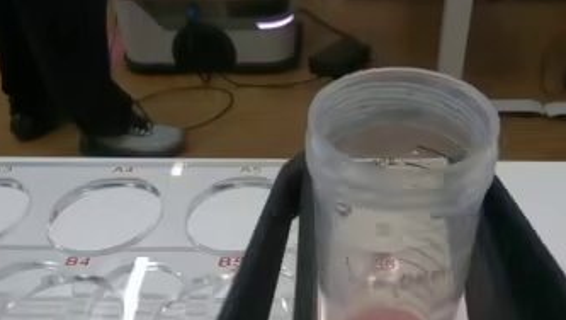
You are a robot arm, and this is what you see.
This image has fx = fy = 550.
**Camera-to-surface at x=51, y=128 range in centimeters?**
about 164 cm

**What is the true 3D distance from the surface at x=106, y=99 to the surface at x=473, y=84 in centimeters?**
about 111 cm

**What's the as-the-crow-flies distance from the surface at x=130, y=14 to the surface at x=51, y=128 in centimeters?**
about 44 cm

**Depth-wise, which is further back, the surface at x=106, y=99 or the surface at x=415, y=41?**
the surface at x=415, y=41

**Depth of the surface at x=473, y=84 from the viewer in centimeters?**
about 175 cm

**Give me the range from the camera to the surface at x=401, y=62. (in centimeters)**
about 190 cm

